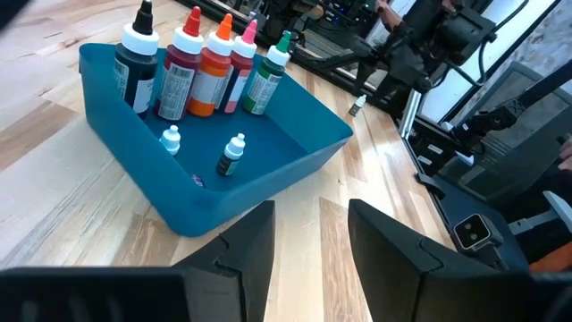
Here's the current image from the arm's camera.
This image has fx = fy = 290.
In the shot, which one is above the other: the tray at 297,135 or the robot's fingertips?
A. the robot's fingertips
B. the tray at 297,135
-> B
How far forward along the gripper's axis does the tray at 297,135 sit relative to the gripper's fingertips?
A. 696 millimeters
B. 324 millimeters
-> B
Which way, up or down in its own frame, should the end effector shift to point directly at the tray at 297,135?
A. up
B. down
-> B
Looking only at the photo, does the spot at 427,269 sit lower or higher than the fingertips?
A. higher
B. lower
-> B
